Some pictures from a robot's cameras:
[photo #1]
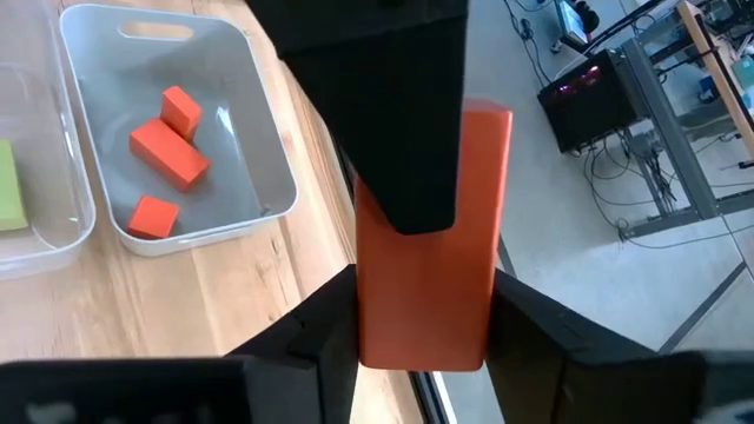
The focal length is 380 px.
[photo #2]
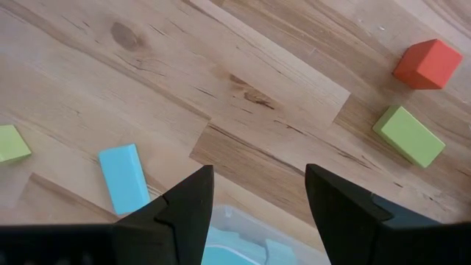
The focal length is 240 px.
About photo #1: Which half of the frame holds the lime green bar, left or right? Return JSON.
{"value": "left"}
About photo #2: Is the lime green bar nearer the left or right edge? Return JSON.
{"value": "right"}
